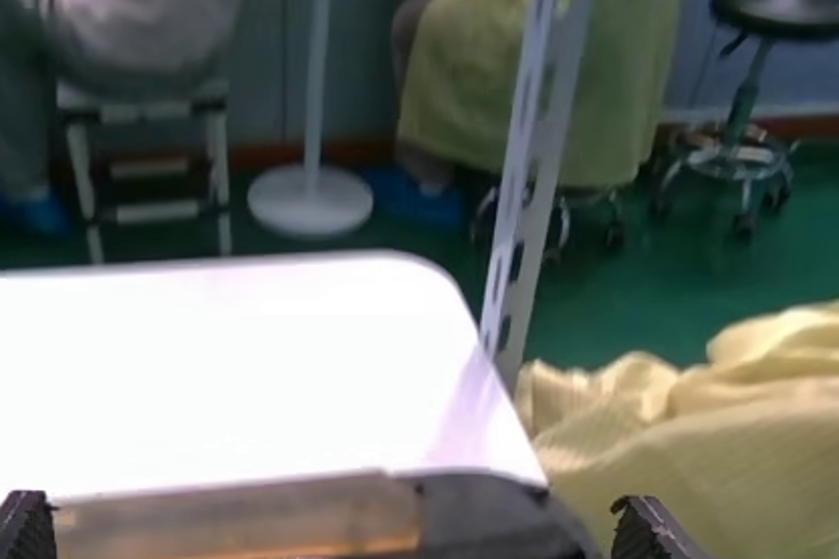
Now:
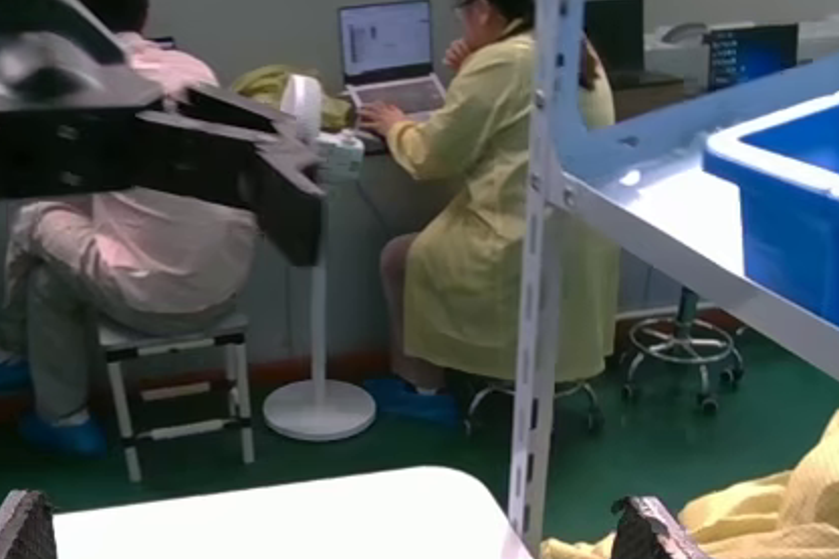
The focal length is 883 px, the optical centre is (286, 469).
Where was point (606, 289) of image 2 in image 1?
[650, 83]
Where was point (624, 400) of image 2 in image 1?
[650, 216]
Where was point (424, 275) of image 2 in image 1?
[435, 47]
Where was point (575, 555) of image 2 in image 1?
[564, 389]
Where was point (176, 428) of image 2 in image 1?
[142, 208]
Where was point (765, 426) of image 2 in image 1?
[803, 259]
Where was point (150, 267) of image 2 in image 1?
[112, 11]
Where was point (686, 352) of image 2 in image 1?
[729, 166]
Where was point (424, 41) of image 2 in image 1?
out of view
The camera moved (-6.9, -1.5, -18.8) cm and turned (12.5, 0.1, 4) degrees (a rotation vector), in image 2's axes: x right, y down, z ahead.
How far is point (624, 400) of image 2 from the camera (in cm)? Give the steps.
Same point in image 1: (650, 216)
Lens distortion: small
With the camera's turn undone = (650, 216) rotated by (-12.5, -0.1, -4) degrees = (623, 392)
Parallax in y = 392 - 400 = -8 px, too small to triangulate
Depth by eye ≈ 260.4 cm
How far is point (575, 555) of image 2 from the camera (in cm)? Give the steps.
Same point in image 1: (564, 389)
Lens distortion: small
With the camera's turn undone = (564, 389) rotated by (-12.5, -0.1, -4) degrees = (563, 563)
Parallax in x = 563 - 575 = -12 px
Pixels from centre = 563 - 286 = 277 px
Depth = (focal length × move right - pixels from centre × move ahead) / parallax = (883 × (-6.9) - 277 × (-18.8)) / (-12) = (-6092.7 - (-5207.6)) / (-12) = -885.1 / (-12) = 73.8 cm
